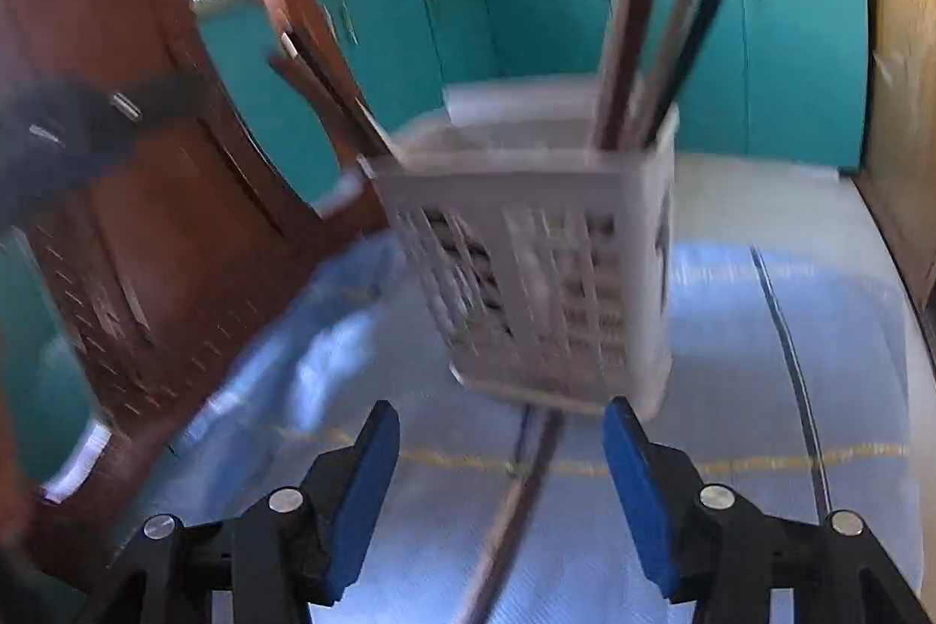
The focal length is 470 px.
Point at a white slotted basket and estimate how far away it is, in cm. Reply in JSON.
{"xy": [534, 237], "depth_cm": 19.7}
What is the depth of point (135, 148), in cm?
20.0
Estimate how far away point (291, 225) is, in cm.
30.4
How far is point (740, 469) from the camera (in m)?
0.207
